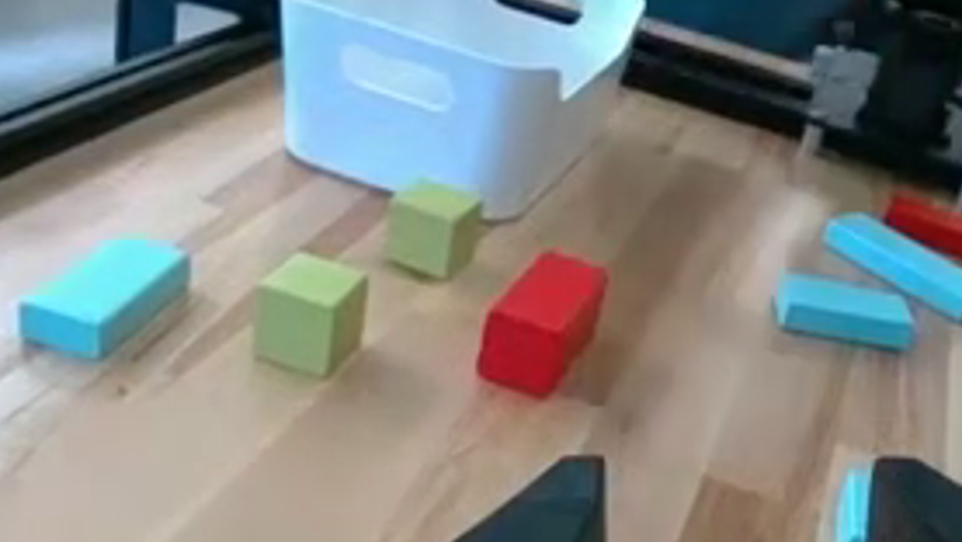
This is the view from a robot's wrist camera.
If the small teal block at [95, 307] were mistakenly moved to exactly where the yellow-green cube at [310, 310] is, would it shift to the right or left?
Right.
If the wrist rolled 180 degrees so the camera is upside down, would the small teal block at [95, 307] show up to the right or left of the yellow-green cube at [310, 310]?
Right.
